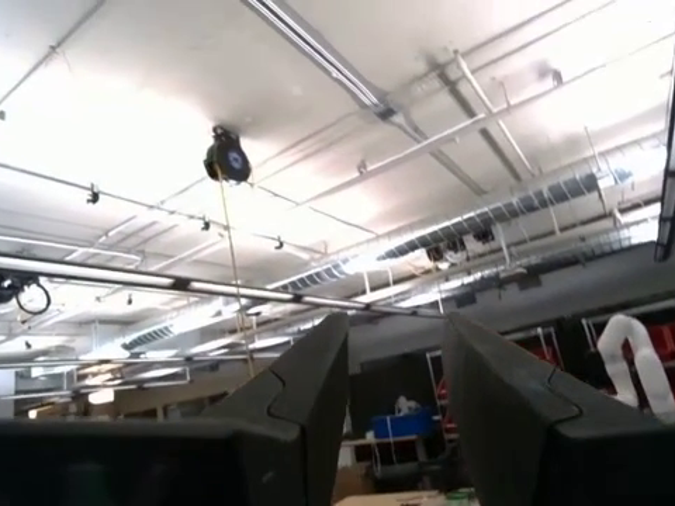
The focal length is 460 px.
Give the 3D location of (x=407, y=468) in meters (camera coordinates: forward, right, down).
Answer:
(4.512, 0.705, 2.172)

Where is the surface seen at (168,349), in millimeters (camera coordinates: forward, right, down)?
(6085, -2216, 1266)

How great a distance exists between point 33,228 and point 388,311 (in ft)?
11.922

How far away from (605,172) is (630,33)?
1462 millimetres

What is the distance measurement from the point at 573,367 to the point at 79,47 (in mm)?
4587

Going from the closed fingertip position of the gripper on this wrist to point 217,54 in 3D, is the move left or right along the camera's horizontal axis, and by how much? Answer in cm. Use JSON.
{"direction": "left", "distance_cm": 63.6}

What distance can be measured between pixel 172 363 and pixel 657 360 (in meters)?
5.485

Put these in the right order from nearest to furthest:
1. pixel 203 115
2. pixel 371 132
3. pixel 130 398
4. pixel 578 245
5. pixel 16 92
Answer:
1. pixel 16 92
2. pixel 203 115
3. pixel 371 132
4. pixel 578 245
5. pixel 130 398

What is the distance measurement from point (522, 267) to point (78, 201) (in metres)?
4.398

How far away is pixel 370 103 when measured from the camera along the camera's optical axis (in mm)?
2894

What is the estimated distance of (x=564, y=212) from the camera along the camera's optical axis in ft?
15.158

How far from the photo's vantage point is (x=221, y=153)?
117.75 inches

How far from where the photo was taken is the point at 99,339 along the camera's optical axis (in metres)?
6.131

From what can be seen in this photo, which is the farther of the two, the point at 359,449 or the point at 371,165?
the point at 359,449

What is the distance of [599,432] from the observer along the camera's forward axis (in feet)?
0.177

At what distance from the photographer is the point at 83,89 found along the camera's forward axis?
2.502 m

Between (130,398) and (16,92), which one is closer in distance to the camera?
(16,92)

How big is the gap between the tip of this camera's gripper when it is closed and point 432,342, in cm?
548.7

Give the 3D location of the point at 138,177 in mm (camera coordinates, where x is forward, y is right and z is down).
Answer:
(3382, -1439, -547)

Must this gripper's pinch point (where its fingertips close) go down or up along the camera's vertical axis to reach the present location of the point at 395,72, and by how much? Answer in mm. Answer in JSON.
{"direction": "up", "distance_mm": 1104}

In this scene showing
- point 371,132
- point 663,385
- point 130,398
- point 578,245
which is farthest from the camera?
point 130,398

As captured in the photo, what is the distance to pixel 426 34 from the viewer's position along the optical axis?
8.060 ft

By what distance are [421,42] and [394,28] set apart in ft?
0.674

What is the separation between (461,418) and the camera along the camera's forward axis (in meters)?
0.091

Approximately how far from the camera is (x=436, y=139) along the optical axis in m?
3.387

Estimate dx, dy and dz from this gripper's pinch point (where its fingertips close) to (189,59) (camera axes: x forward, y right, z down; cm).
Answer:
(230.7, -78.6, -102.9)

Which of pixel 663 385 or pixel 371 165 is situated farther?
pixel 371 165
